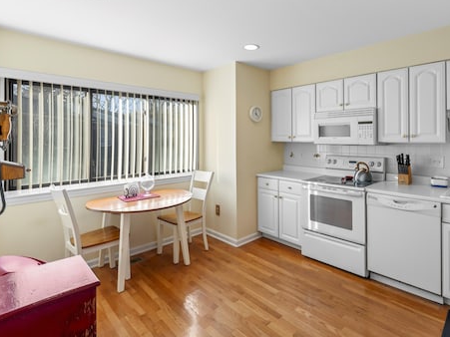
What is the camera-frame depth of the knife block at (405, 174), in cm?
284.6
